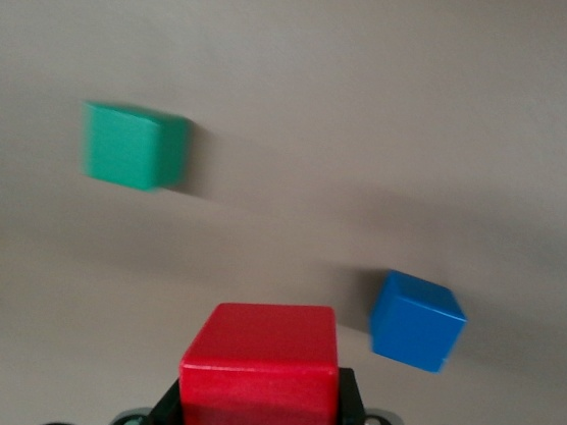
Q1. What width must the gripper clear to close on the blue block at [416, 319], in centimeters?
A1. 6.6

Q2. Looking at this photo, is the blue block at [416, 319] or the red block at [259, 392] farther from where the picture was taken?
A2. blue block

